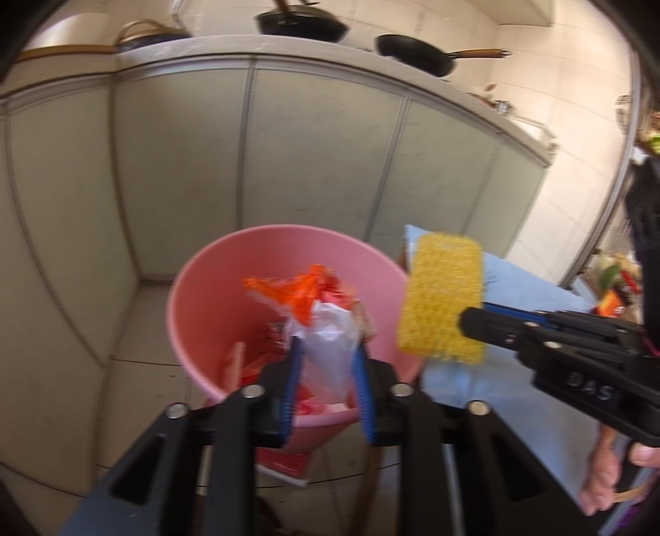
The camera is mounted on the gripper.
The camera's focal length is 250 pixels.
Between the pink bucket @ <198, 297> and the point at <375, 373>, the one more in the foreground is the point at <375, 373>.
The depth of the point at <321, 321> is 108 mm.
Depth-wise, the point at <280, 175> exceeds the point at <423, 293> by 480 mm.
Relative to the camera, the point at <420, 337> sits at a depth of 135 mm.
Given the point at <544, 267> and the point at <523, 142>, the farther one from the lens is the point at <544, 267>.
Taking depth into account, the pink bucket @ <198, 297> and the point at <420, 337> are 191 mm apart.
